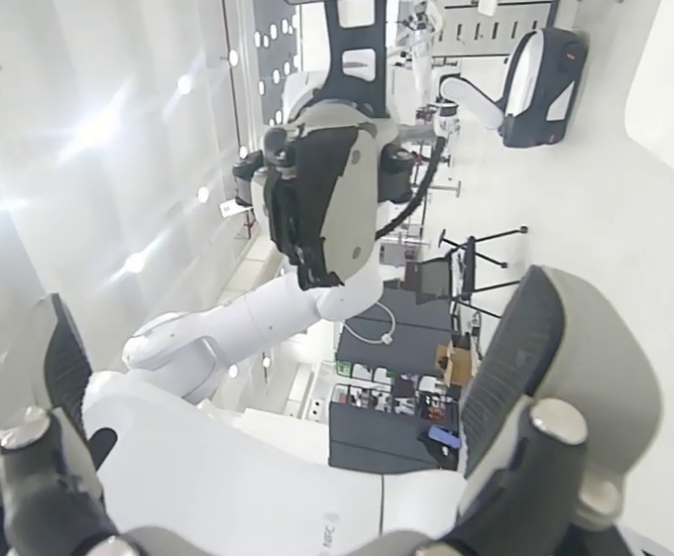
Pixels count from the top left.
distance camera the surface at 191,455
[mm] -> 423 mm
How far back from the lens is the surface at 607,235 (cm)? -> 226 cm
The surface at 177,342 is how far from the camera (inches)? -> 22 in
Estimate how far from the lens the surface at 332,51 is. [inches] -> 10 in
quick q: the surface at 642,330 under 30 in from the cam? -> No
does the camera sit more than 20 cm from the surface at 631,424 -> No
